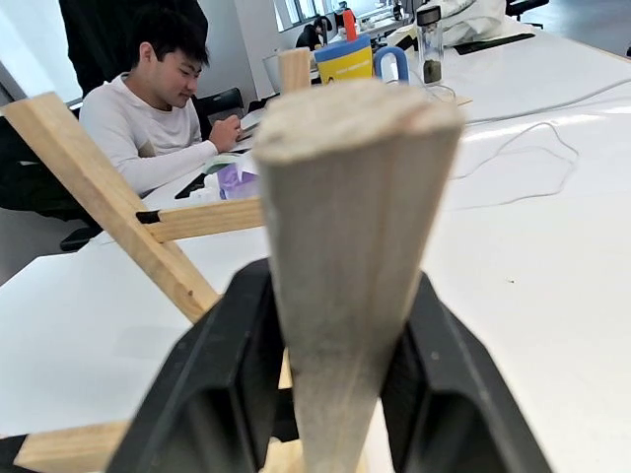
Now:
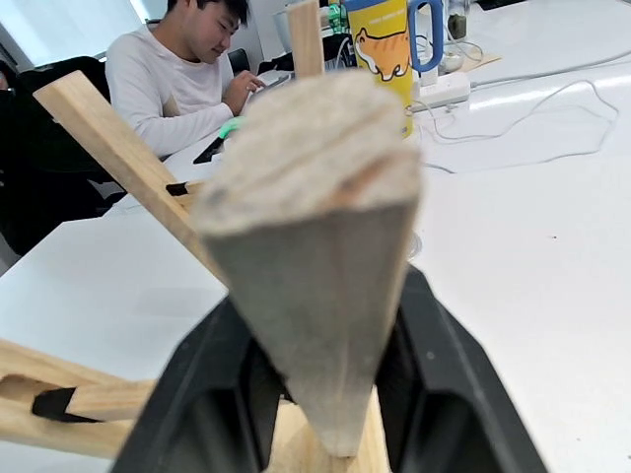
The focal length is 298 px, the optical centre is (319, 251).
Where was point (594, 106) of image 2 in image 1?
[556, 148]
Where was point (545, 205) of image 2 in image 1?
[506, 248]
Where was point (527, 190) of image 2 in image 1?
[489, 232]
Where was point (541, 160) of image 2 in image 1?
[504, 201]
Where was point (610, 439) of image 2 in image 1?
out of view
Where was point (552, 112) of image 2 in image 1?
[515, 154]
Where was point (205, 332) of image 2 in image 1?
on the gripper
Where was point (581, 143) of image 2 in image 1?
[542, 184]
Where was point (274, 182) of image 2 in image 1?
moved
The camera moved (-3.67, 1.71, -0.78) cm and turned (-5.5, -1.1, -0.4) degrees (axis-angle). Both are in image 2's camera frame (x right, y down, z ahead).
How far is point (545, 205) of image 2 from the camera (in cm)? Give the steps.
In image 1: (506, 248)
Lens distortion: small
Without the rotation = (506, 248) rotated by (5.5, 1.1, 0.4) degrees = (515, 220)
Shift in x = 515 − 545 = -30 px
Pixels from centre = 515 − 319 = 196 px
Depth = (focal length × move right − pixels from centre × move ahead) ÷ shift = (298 × (-3.67) − 196 × (-0.78)) ÷ (-30) = (-1093.66 − (-152.88)) ÷ (-30) = -940.78 ÷ (-30) = 31.4 cm
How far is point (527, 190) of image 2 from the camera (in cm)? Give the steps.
In image 1: (489, 232)
Lens distortion: small
Without the rotation = (489, 232) rotated by (5.5, 1.1, 0.4) degrees = (499, 204)
Shift in x = 499 − 527 = -28 px
Pixels from centre = 499 − 319 = 180 px
Depth = (focal length × move right − pixels from centre × move ahead) ÷ shift = (298 × (-3.67) − 180 × (-0.78)) ÷ (-28) = (-1093.66 − (-140.4)) ÷ (-28) = -953.26 ÷ (-28) = 34.0 cm
